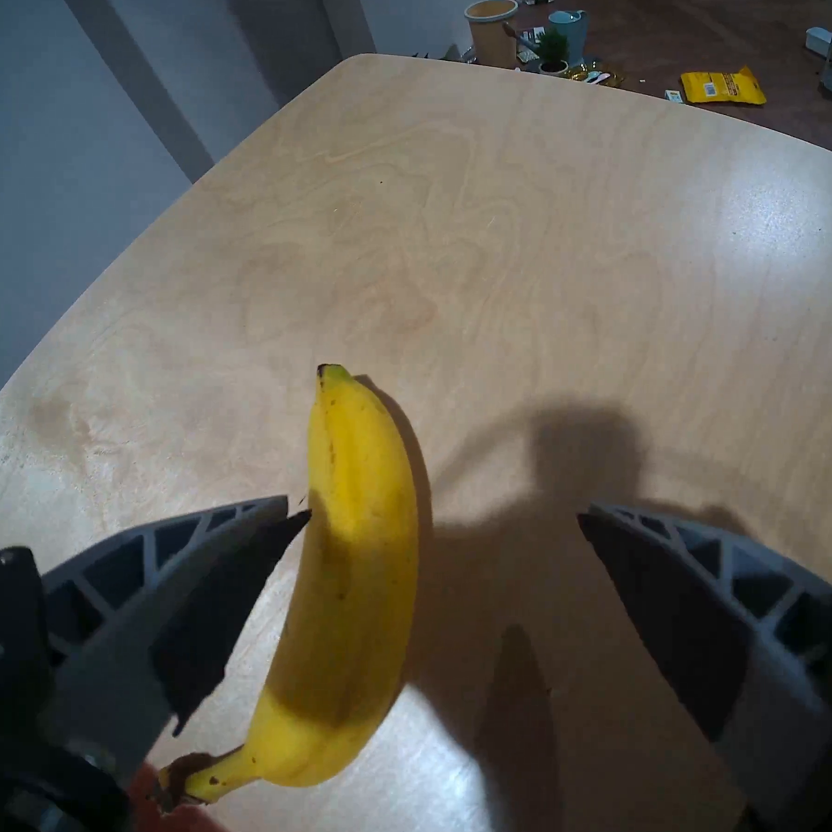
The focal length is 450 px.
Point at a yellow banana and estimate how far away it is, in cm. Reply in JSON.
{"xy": [356, 594], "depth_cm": 11.6}
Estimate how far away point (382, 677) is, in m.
0.11
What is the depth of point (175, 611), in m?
0.07
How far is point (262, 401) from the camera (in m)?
0.19
